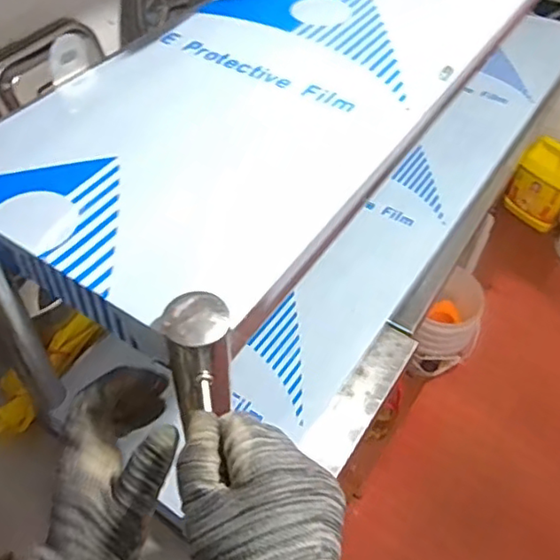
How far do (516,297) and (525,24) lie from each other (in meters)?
0.825

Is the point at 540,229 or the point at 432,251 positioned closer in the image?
the point at 432,251

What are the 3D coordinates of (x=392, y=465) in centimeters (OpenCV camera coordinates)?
(28.4, 46.7, 155.1)

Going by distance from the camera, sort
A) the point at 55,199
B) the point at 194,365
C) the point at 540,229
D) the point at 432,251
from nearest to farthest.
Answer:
the point at 194,365 < the point at 55,199 < the point at 432,251 < the point at 540,229

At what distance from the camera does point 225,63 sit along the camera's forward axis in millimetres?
541

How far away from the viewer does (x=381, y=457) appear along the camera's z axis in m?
1.566

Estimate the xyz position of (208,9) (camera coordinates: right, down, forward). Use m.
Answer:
(-0.075, -0.285, 0.607)

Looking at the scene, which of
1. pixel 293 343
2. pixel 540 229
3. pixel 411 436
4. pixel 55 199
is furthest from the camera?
pixel 540 229

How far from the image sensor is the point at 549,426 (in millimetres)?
1714

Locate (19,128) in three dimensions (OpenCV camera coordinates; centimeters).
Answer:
(-21.8, -12.8, 48.4)

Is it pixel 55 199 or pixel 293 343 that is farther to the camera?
pixel 293 343

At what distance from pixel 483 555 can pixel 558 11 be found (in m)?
1.341

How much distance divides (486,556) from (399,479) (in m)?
0.248

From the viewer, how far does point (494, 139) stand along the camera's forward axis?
104.6 cm

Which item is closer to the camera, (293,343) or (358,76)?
(358,76)

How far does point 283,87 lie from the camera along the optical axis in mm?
517

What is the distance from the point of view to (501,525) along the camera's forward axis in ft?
4.822

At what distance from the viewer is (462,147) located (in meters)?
1.033

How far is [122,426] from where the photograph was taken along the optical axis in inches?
16.87

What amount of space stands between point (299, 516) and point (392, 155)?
0.953 ft

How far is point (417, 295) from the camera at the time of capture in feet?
2.881

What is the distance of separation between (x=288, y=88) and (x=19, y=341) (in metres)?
0.356

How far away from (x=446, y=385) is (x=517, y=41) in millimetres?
978
